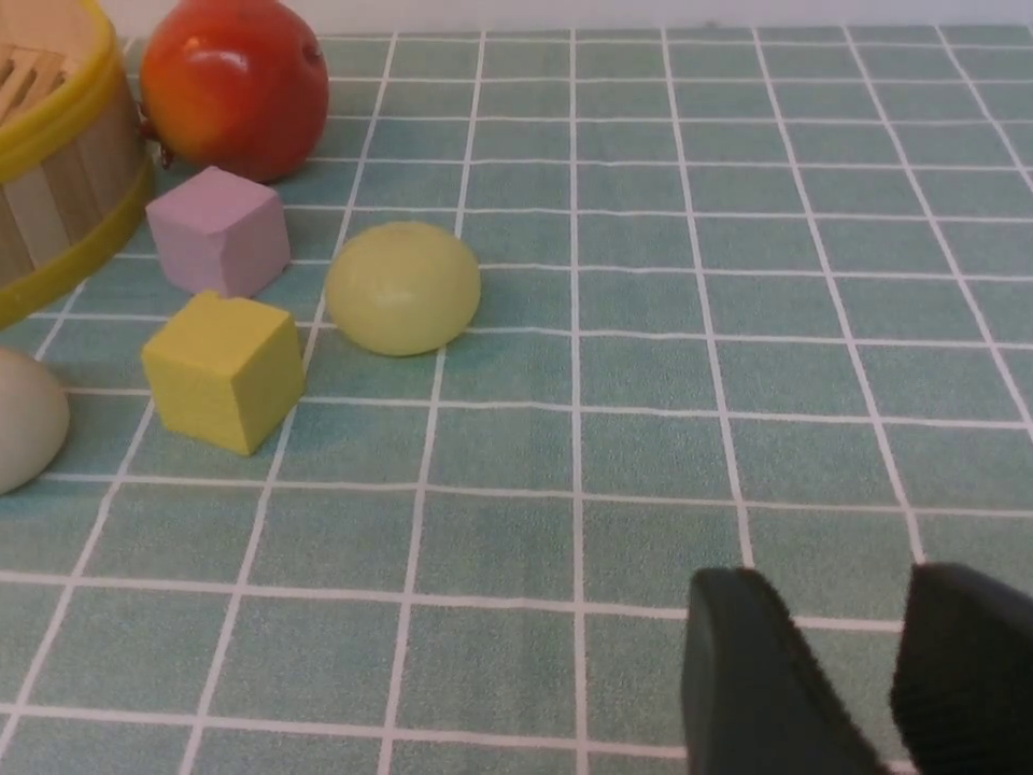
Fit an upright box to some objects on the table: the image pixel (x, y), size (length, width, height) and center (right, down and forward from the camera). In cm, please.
yellow cube: [225, 374], [3.6, 3.5, 3.5], [-9.2, -0.2, 31.0] cm

